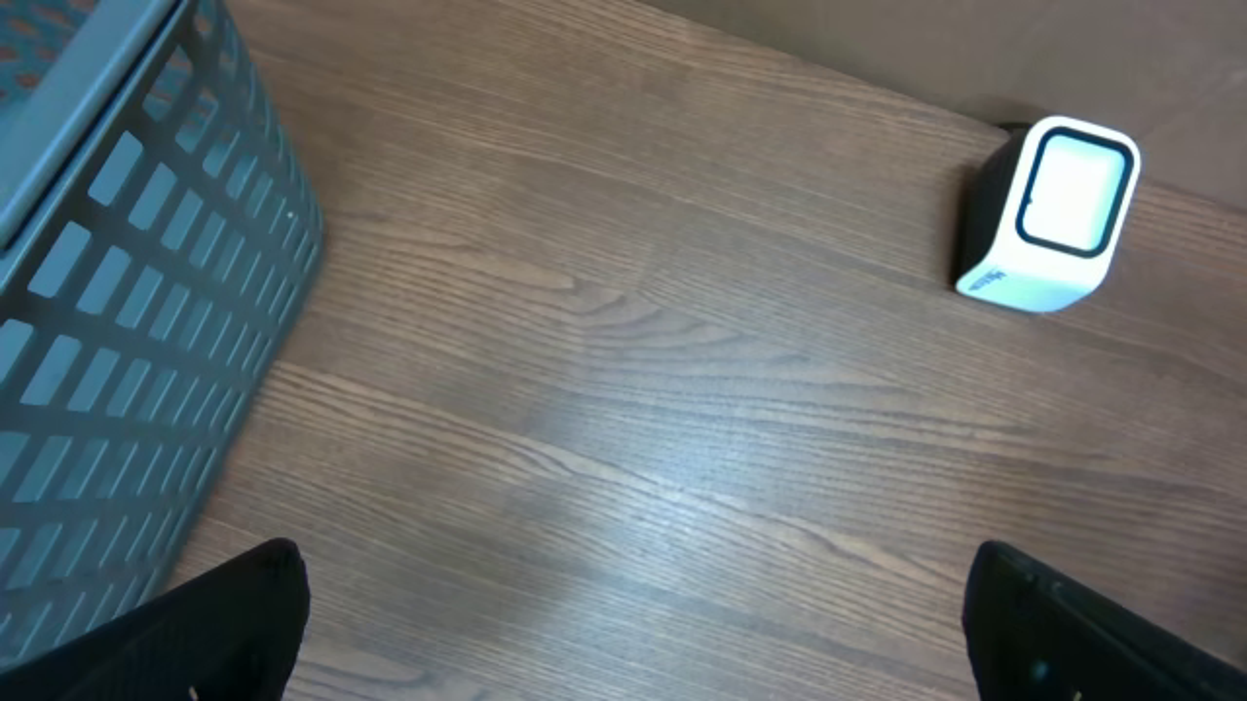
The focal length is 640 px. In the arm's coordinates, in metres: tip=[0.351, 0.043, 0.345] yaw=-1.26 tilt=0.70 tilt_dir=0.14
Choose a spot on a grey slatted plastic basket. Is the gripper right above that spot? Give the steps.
Grey slatted plastic basket: pixel (162, 224)
Spot straight below the gripper: (553, 520)
Offset right in the image ~ -0.167 m
Offset up in the image ~ 0.119 m
Image right, in the arm's axes = (cos(yaw), sin(yaw)) = (cos(-1.26), sin(-1.26)) = (0.306, -0.952)
Image up, in the arm's axes = (-sin(yaw), cos(yaw)) = (0.952, 0.306)
Move = offset right * image right + offset up * image up = -0.167 * (0.306, -0.952) + 0.119 * (0.952, 0.306) = (0.062, 0.195) m
Goal = tip + move = (0.351, 0.043) + (0.062, 0.195) = (0.413, 0.238) m
Distance to move = sqrt(0.062**2 + 0.195**2) = 0.205 m
Lined up (within 0.02 m)? 0.205 >= 0.02, so no
